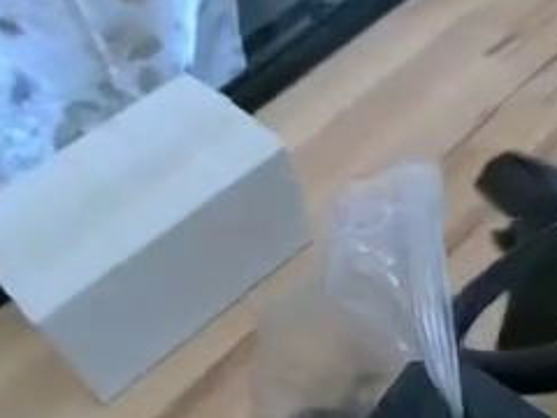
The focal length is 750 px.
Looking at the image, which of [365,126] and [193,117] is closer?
[193,117]

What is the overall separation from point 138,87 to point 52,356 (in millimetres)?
1160

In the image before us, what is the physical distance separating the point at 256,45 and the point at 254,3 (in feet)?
0.722

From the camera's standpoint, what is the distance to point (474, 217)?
44.7 cm

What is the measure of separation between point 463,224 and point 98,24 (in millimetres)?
1164

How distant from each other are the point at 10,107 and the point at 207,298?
111.5cm

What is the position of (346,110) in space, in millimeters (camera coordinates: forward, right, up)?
(543, 50, 70)

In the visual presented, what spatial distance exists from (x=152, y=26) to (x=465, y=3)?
0.984m

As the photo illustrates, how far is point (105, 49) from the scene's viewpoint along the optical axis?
1.483m

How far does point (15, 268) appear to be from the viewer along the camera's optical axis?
38.4cm

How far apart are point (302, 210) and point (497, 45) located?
0.741ft

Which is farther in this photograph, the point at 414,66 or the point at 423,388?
the point at 414,66

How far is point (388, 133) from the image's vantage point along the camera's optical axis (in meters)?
0.515

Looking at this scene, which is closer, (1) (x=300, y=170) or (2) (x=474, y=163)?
(2) (x=474, y=163)

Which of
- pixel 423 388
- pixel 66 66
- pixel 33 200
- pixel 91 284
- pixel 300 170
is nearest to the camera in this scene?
pixel 423 388

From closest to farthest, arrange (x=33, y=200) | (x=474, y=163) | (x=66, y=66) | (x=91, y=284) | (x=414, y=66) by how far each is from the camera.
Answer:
(x=91, y=284), (x=33, y=200), (x=474, y=163), (x=414, y=66), (x=66, y=66)

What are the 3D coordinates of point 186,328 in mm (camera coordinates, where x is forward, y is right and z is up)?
(426, -50, -68)

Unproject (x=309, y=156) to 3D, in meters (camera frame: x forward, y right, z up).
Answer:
(0.517, 0.023, 0.035)

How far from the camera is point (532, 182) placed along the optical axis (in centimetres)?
29.5

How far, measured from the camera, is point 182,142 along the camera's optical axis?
42.6 centimetres

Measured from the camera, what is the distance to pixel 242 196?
40.5 centimetres

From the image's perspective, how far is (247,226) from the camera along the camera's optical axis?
1.369 ft

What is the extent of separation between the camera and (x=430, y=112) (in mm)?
522
